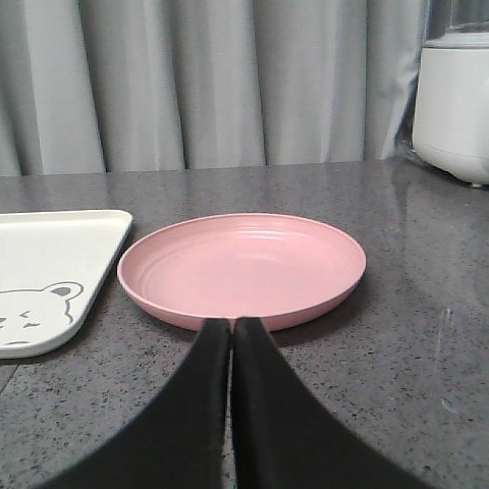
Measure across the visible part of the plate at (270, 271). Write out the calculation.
True span: about 18.7 cm
Edges: (117, 270), (362, 273)
Span in the image = sqrt((362 - 117)^2 + (273 - 270)^2) = 245 px
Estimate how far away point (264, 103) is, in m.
0.788
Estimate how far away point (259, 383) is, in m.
0.087
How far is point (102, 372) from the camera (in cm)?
32.4
